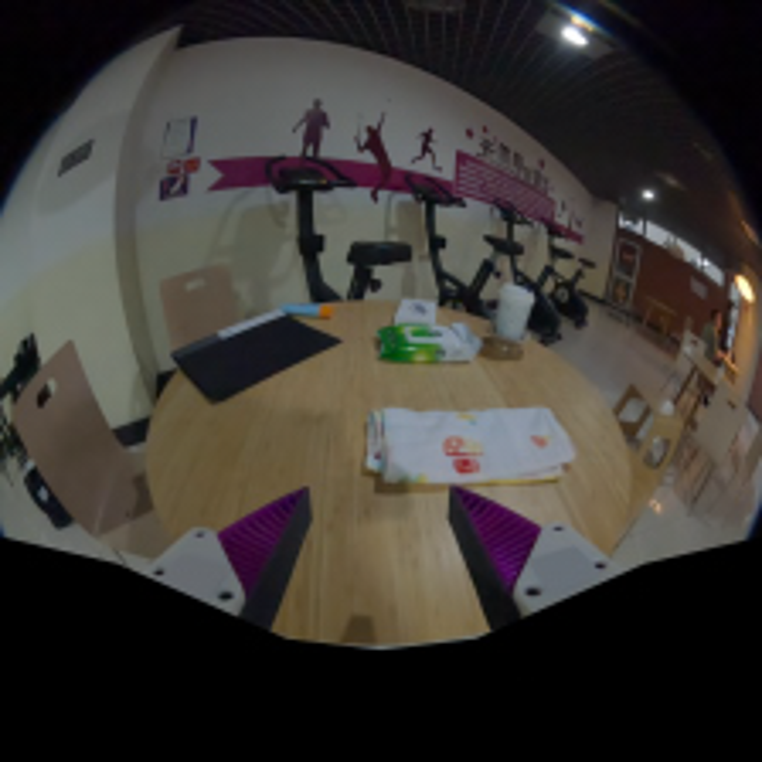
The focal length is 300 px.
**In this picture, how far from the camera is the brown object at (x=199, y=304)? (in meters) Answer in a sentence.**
I'd estimate 1.142 m.

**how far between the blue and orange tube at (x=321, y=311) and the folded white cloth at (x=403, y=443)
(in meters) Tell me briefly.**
Looks like 0.530 m.

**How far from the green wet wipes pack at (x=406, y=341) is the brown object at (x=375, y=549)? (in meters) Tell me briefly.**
Straight line: 0.422 m.

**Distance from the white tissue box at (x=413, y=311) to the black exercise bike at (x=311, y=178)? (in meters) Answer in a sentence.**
I get 1.169 m.

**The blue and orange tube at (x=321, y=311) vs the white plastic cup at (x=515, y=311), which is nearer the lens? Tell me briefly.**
The white plastic cup, by the look of it.

